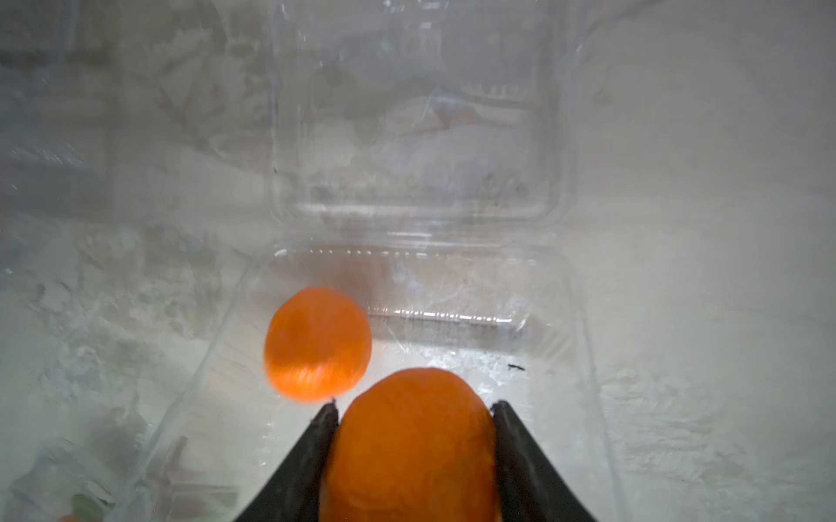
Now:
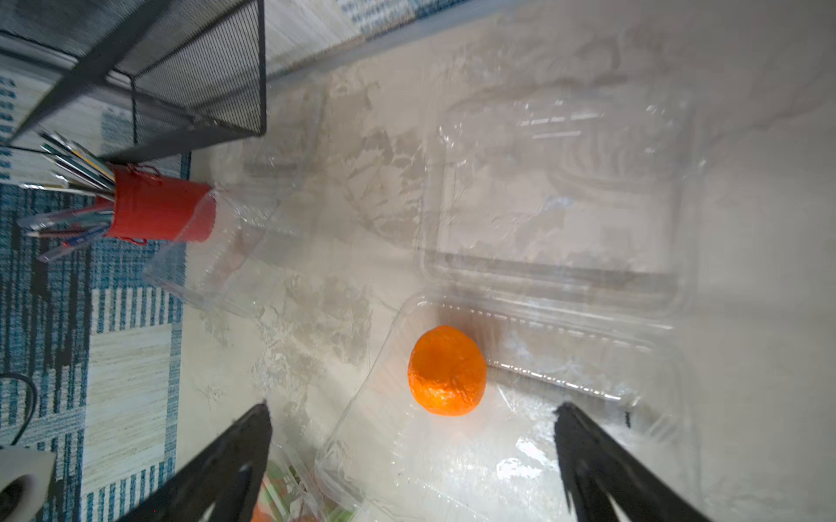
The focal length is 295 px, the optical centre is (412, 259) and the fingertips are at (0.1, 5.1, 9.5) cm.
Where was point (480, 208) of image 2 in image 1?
[354, 112]
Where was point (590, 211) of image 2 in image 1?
[476, 113]
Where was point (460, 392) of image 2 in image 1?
[335, 366]
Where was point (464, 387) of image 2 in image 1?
[340, 358]
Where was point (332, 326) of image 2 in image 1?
[164, 294]
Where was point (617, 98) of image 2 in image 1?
out of view
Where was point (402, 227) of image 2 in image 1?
[252, 145]
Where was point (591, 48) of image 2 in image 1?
out of view
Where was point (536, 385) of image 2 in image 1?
[429, 325]
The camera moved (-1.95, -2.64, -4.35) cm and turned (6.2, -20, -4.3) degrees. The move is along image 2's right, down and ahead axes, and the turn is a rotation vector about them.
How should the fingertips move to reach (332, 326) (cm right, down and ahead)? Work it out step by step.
In image 1: (164, 294)
Lens distortion: small
Without the rotation = (164, 294) rotated by (-6.2, 20, 4.3) degrees = (300, 305)
Disparity in x = 300 − 332 = -32 px
Pixels from centre = 300 − 412 = -112 px
Depth = (focal length × move right − pixels from centre × move ahead) / disparity = (295 × (-1.95) − (-112) × (-4.35)) / (-32) = (-575.25 − 487.2) / (-32) = -1062.45 / (-32) = 33.2 cm
Right of the camera ≈ -9.0 cm
Down from the camera ≈ 7.1 cm
Offset = (right, down, depth) − fingertips = (-9.0, 7.1, 33.2) − (0.1, 5.1, 9.5) = (-9.1, 2.0, 23.7) cm
Would closing now pinch that exact spot? no
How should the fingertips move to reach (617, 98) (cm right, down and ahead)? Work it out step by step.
In image 1: out of view, so can't triangulate
Estimated depth ≈ 19.2 cm
Right of the camera ≈ 13.4 cm
Down from the camera ≈ -9.8 cm
Offset = (right, down, depth) − fingertips = (13.4, -9.8, 19.2) − (0.1, 5.1, 9.5) = (13.3, -14.9, 9.7) cm
Would closing now pinch that exact spot? no
